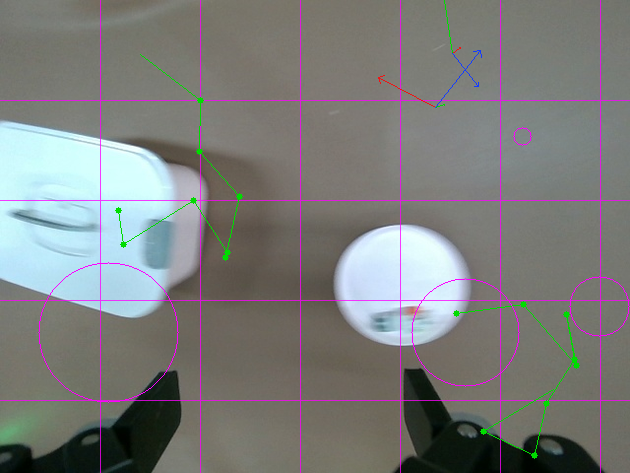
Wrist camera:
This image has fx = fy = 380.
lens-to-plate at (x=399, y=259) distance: 57 cm
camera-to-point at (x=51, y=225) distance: 53 cm
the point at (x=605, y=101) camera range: 48 cm
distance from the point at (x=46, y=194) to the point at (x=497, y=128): 64 cm
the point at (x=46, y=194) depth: 53 cm
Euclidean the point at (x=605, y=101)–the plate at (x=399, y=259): 33 cm
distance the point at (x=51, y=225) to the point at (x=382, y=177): 48 cm
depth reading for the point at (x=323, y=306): 62 cm
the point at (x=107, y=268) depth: 53 cm
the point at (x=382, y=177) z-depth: 57 cm
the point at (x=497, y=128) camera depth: 52 cm
